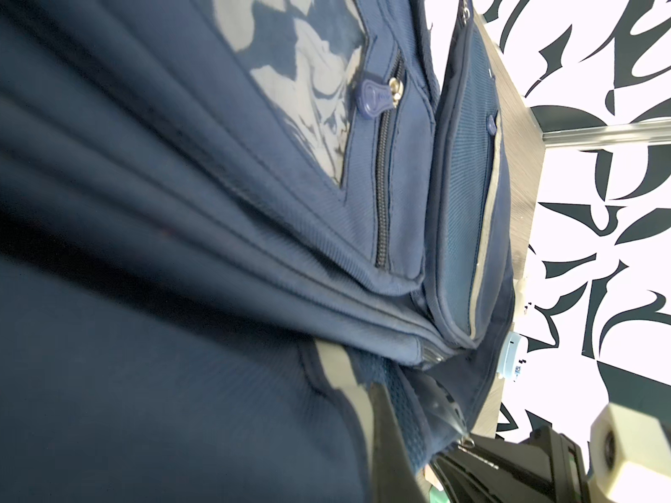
distance camera the spot at 485,227
1) 224 millimetres
2) 336 millimetres
3) 504 millimetres
4) 149 millimetres
1
When you look at this photo, can you tell me which of the two, the spot at 552,165 or the spot at 633,22, is positioned farther away from the camera that took it?
1) the spot at 552,165
2) the spot at 633,22
1
What depth does the camera see the spot at 614,149 at?
1) 880 millimetres
2) 591 millimetres
3) 1947 millimetres
4) 1309 millimetres
2
